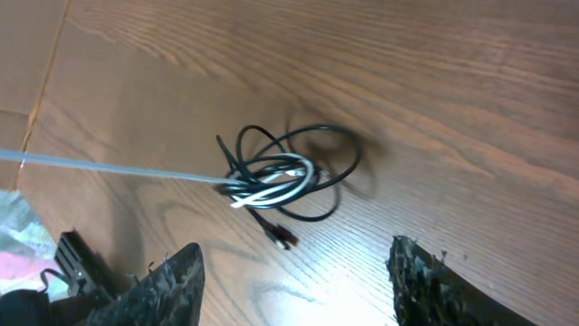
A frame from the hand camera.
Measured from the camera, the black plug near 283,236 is 14.0 inches away.
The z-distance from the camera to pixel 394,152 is 11.7 inches.
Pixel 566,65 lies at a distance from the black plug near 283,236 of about 11.7 inches.
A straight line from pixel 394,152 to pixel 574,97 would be 5.4 inches long.
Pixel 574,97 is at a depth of 9.1 inches.
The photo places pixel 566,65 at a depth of 9.3 inches.
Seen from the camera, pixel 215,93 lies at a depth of 17.3 inches.
